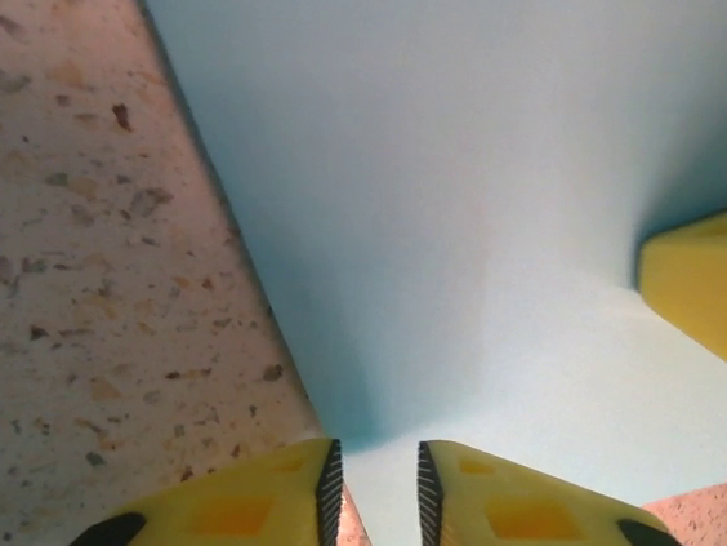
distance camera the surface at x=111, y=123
70 mm
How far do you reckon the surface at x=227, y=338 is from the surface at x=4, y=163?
40 mm
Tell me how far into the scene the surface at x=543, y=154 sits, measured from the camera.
91 mm
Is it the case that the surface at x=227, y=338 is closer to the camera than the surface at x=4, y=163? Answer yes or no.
no
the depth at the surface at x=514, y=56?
84 mm
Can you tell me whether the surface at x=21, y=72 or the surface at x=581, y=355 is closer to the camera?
the surface at x=21, y=72
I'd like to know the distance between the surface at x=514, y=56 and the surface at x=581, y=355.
63 mm
